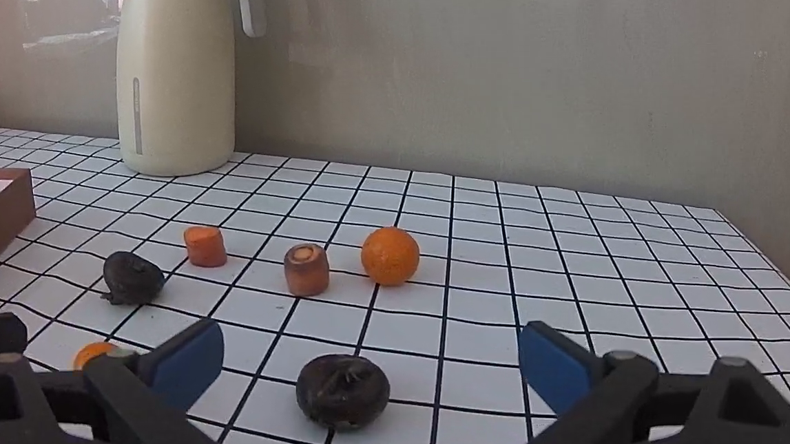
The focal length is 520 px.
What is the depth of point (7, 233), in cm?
34.2
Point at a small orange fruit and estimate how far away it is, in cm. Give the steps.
Pixel: (392, 255)
Edges: (361, 256), (419, 256)
Size in pixels = 419 - 361 = 58 px
Real size: about 3.8 cm
Depth = focal length * real size / size in pixels = 520 * 3.8 / 58 = 34.1 cm
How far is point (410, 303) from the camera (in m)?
0.333
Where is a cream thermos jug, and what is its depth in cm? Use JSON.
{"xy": [173, 80], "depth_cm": 47.2}
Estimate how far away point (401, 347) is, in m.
0.287
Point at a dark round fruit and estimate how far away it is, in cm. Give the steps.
Pixel: (338, 392)
Edges: (295, 392), (389, 392)
Size in pixels = 389 - 295 = 94 px
Real size: about 4.3 cm
Depth = focal length * real size / size in pixels = 520 * 4.3 / 94 = 23.8 cm
